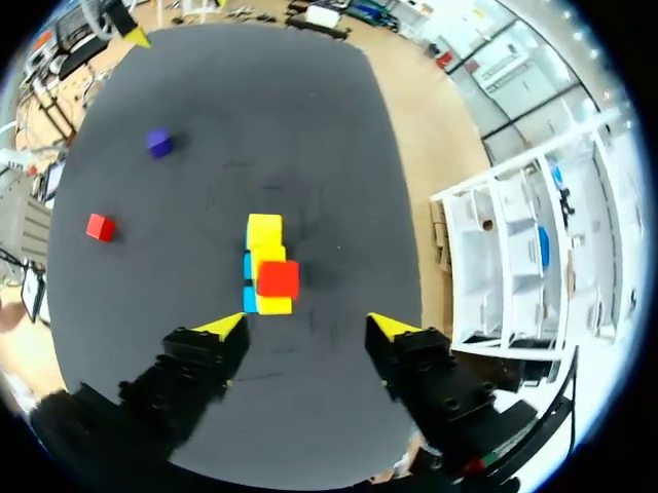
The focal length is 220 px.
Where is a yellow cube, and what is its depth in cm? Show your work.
Pixel: (263, 226)
Opposite edges: (247, 232), (282, 232)
Size in pixels = 282 - 247 = 35 px
True size: about 3.3 cm
Distance = focal length * true size / size in pixels = 220 * 3.3 / 35 = 20.7 cm
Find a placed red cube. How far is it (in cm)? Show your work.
Pixel: (278, 276)
Opposite edges: (257, 280), (298, 280)
Size in pixels = 298 - 257 = 41 px
True size: about 3.2 cm
Distance = focal length * true size / size in pixels = 220 * 3.2 / 41 = 17.2 cm
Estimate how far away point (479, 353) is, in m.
0.96
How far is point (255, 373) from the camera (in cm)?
24.5
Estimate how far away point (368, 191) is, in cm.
35.7
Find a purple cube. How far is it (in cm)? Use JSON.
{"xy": [160, 146], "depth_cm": 23.2}
